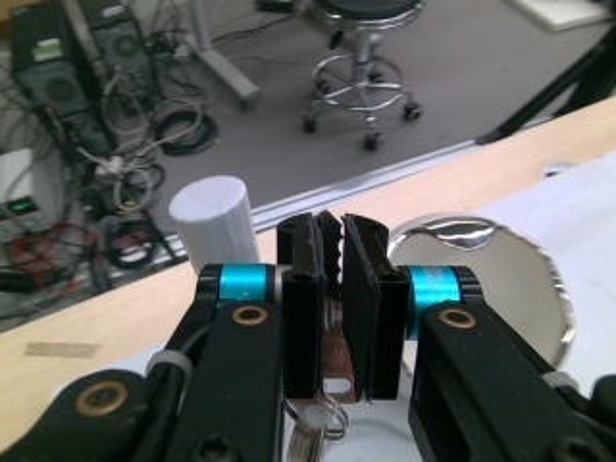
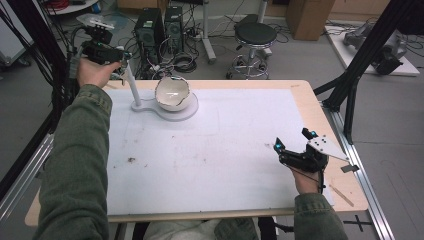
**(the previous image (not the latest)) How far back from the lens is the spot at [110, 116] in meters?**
1.46 m

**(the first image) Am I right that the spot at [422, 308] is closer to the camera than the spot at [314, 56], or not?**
yes

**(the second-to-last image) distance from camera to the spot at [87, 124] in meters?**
1.32 m

